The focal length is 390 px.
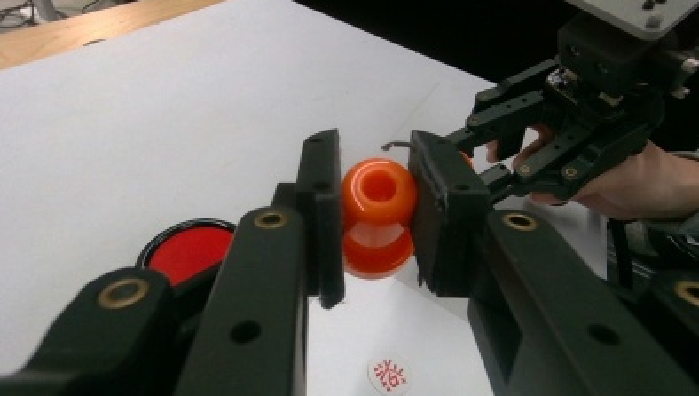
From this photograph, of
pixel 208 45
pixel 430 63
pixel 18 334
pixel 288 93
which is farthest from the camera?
pixel 430 63

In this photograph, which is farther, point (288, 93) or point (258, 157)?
point (288, 93)

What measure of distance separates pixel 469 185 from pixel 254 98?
0.313m

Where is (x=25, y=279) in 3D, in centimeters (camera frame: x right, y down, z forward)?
(-17.0, 4.3, 19.9)

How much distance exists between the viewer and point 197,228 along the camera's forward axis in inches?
9.00

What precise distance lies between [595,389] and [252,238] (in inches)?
2.09

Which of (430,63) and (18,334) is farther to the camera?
(430,63)

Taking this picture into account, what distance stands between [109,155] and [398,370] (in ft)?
0.792

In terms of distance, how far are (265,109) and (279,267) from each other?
30.9 centimetres

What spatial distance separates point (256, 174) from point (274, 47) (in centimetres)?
21.8

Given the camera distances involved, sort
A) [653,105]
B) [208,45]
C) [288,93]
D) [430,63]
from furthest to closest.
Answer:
[430,63] > [208,45] > [288,93] > [653,105]

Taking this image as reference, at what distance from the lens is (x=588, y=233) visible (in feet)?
1.043

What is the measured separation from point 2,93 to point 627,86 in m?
0.420

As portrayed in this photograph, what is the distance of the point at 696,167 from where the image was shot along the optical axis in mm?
250

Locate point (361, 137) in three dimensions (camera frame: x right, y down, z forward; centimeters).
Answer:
(1.0, -5.4, 34.8)

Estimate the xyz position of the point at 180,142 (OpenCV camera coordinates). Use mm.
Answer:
(-131, -43, 297)

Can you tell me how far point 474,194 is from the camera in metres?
0.078

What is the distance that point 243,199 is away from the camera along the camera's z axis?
268mm

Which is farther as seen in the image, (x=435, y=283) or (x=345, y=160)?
(x=345, y=160)

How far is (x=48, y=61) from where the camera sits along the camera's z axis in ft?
1.098

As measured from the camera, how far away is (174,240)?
0.720 ft

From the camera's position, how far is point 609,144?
7.73 inches

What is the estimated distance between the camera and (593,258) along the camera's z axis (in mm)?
299
